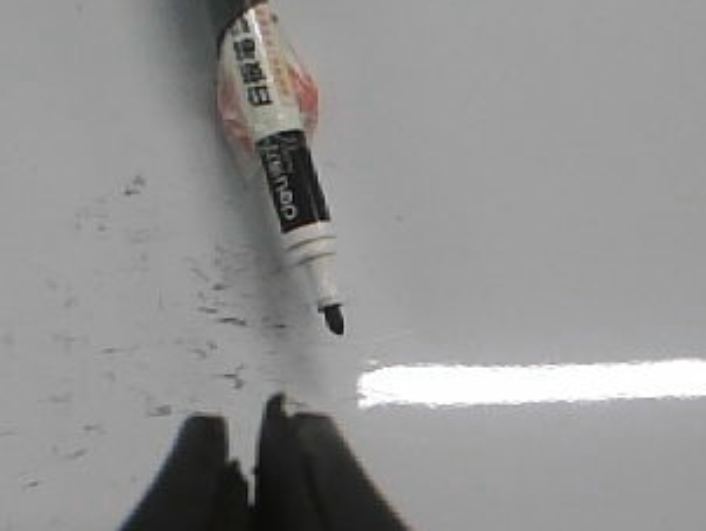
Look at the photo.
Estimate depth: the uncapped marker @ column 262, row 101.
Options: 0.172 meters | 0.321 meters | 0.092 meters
0.321 meters
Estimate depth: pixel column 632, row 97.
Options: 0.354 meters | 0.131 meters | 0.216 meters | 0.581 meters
0.354 meters
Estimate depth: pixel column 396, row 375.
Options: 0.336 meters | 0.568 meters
0.336 meters
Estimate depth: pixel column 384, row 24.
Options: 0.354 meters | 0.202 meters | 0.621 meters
0.354 meters
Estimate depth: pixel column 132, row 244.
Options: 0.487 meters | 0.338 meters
0.338 meters
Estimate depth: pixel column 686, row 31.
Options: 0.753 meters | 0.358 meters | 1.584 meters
0.358 meters
